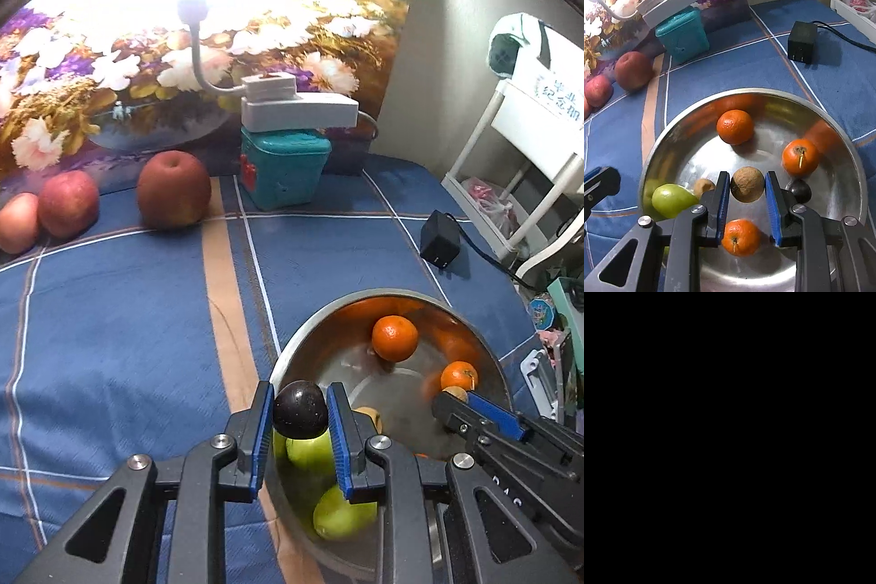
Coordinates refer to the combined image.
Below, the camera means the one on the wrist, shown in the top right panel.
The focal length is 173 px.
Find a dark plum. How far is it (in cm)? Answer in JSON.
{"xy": [799, 190], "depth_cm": 14.7}
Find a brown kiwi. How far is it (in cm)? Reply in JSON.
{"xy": [748, 184], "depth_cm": 11.4}
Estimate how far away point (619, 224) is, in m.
0.177
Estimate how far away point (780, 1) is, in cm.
34.8
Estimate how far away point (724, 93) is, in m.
0.195
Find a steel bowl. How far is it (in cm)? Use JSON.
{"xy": [845, 135], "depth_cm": 14.7}
